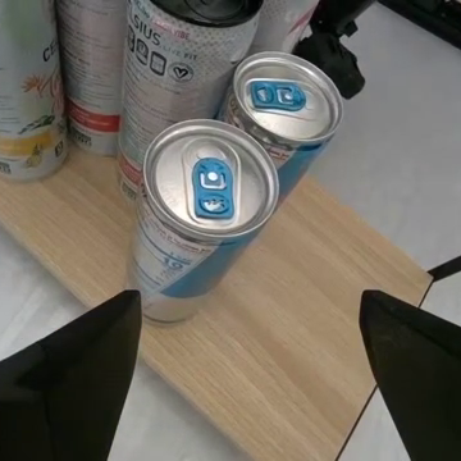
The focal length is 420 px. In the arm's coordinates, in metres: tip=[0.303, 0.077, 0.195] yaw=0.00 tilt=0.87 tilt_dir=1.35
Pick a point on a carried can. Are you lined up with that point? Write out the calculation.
Carried can: at (284, 100)
Where the gripper would land if lowered vertically: (152, 399)
Error right in the image ≈ 0.028 m
Error up in the image ≈ 0.102 m
Image right, in the arm's axes = (cos(yaw), sin(yaw)) = (cos(0.00), sin(0.00)) = (1.000, 0.000)
Image up, in the arm's axes = (-sin(yaw), cos(yaw)) = (0.000, 1.000)
Move = error right × image right + error up × image up = 0.028 × (1.000, 0.000) + 0.102 × (0.000, 1.000) = (0.028, 0.102) m
Goal = tip + move = (0.303, 0.077) + (0.028, 0.102) = (0.331, 0.179) m
Distance to move = √(0.028² + 0.102²) = 0.106 m
Lined up (within 0.02 m)? 0.106 ≥ 0.02, so no
